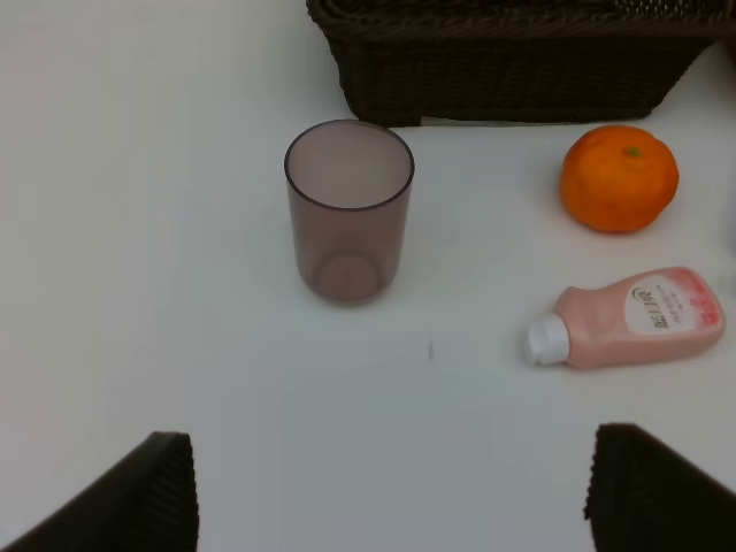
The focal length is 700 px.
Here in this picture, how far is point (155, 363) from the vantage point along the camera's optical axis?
417 mm

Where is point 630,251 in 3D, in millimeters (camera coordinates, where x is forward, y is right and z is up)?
(474, 178, 15)

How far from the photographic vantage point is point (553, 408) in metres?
0.403

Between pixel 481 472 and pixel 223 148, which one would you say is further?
pixel 223 148

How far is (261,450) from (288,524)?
4.4 centimetres

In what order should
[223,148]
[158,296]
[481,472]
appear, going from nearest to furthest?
1. [481,472]
2. [158,296]
3. [223,148]

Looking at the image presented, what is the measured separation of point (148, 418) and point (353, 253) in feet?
0.486

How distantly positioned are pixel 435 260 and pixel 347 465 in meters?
0.152

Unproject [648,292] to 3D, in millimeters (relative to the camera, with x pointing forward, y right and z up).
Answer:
(413, 166, -11)

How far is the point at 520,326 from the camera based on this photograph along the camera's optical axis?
0.437 meters

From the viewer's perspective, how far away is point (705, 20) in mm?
464

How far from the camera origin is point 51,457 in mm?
382

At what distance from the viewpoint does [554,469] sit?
382 millimetres

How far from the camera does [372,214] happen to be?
362 millimetres

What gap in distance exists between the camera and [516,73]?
495 millimetres

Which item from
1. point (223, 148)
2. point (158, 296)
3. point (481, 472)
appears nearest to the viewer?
point (481, 472)

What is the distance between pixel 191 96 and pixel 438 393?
0.315 metres

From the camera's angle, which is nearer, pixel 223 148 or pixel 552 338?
pixel 552 338

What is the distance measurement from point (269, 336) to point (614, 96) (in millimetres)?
311

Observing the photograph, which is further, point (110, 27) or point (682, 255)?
point (110, 27)

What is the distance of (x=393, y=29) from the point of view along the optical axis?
44.4cm

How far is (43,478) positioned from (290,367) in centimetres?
14.3

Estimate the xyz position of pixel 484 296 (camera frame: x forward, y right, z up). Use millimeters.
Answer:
(450, 77, -15)
